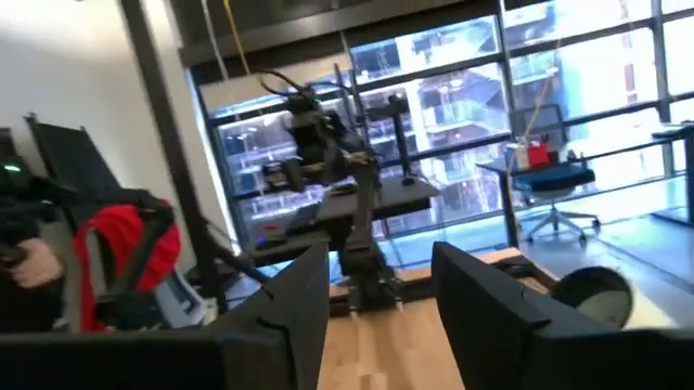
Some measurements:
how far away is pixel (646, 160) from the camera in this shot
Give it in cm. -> It's about 345.5 cm away.
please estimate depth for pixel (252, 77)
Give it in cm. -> I'd estimate 333.6 cm.
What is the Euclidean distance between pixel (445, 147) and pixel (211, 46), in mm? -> roughly 2459 mm
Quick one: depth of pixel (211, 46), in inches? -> It's roughly 125.2 in from the lens.
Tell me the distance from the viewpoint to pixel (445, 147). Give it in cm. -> 365.7 cm, roughly.
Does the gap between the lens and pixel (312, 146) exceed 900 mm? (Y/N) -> N.
